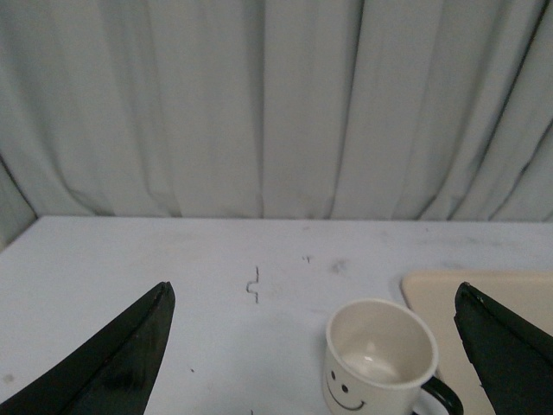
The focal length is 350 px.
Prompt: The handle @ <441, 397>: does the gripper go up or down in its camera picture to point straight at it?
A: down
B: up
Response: A

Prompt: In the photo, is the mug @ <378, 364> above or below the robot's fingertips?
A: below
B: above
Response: A

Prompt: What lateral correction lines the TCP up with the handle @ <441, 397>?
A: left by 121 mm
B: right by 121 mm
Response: B

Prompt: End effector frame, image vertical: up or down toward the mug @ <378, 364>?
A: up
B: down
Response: B

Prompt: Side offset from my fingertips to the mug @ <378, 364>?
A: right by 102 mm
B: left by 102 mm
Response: A

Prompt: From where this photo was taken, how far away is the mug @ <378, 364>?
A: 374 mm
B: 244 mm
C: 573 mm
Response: A

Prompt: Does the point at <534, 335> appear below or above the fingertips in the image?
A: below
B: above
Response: A

